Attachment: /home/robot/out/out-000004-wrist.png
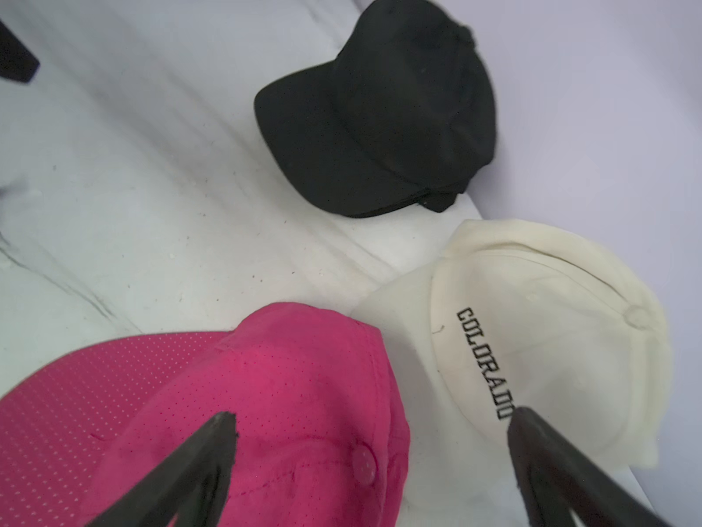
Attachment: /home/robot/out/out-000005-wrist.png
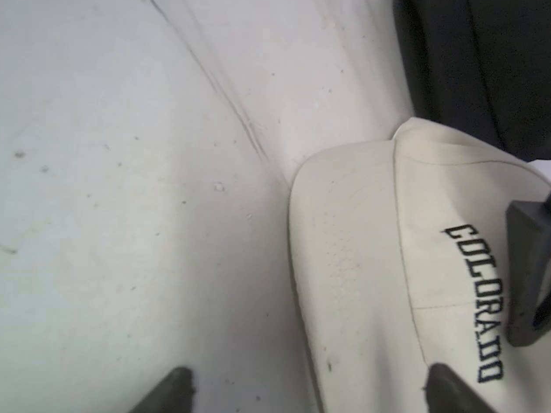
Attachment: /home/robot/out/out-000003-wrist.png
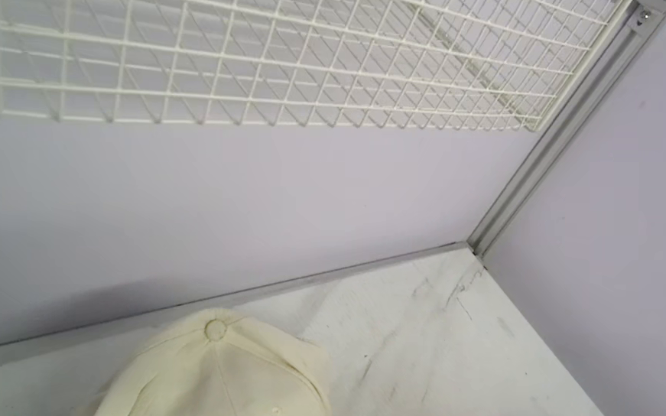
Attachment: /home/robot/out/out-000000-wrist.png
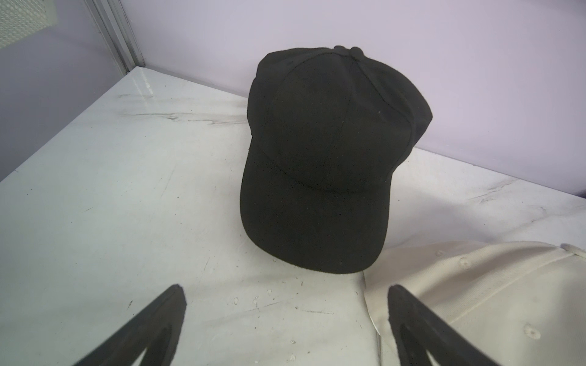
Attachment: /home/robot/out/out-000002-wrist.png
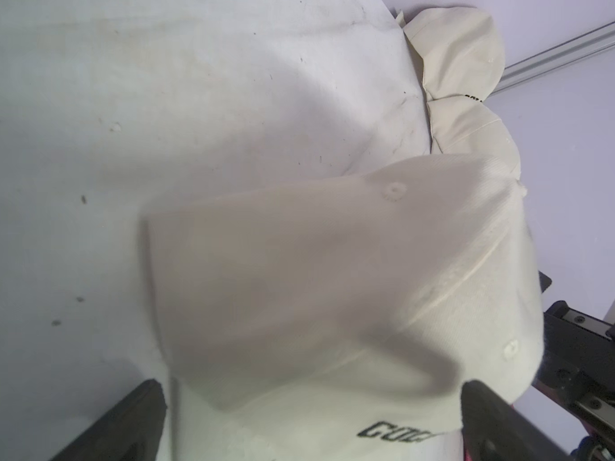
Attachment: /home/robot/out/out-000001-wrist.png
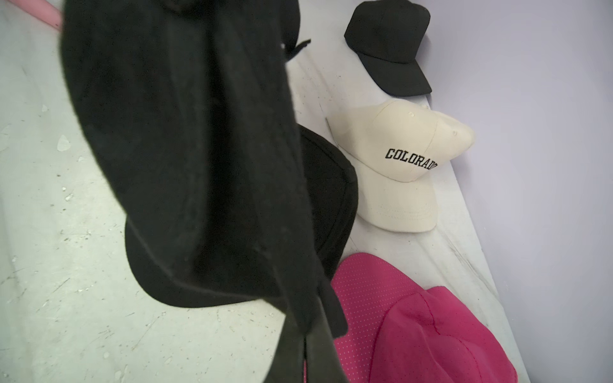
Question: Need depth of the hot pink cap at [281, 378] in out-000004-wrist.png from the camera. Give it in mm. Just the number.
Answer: 167

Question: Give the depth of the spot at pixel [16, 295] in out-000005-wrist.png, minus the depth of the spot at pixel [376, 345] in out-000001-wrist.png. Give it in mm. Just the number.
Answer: -142

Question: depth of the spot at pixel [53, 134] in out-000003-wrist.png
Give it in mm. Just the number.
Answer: 353

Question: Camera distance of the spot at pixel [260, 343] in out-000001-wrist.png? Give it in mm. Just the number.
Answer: 220

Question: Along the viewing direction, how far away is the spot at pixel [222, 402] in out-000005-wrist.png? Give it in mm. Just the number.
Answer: 109

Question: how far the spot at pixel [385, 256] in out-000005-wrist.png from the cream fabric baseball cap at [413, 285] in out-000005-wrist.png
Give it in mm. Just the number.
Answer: 23

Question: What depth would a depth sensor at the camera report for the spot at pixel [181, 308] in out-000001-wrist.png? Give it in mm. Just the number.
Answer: 210

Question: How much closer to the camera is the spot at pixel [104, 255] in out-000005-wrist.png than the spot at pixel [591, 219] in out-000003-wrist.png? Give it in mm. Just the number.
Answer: 617

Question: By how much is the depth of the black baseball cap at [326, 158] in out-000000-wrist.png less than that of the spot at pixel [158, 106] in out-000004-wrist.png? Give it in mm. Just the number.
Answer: 102

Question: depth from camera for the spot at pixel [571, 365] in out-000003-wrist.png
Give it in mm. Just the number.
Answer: 742

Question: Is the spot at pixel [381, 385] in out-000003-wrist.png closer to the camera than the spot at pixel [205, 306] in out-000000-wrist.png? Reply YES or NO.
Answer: NO

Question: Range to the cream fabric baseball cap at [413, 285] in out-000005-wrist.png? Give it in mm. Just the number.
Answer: 156

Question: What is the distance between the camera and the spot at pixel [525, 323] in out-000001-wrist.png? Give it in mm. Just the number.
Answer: 335

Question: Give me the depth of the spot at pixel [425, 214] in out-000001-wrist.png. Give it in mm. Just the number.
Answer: 337

